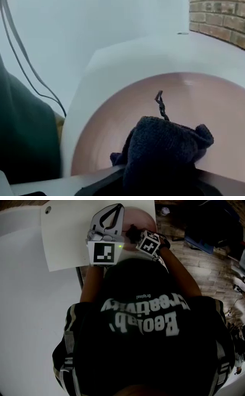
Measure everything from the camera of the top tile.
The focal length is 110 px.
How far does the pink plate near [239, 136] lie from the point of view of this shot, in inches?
3.3 in.
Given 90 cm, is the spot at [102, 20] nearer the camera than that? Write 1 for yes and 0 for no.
1
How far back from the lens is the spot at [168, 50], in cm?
35.8 cm.
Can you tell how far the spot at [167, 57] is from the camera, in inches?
12.2 in.
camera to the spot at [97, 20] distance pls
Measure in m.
0.587 m.
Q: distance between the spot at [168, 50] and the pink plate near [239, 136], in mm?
353 mm.
